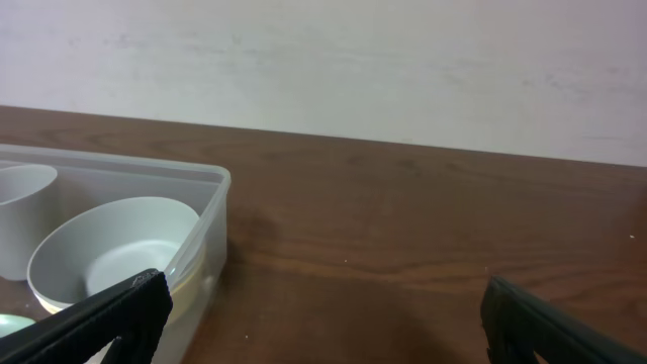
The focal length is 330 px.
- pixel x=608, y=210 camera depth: 453 mm
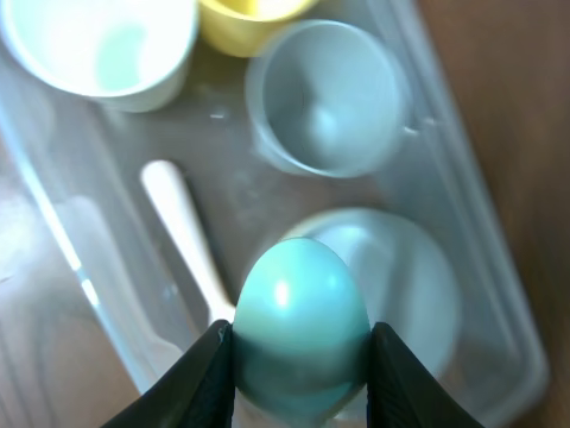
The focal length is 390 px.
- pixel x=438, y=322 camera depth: 230 mm
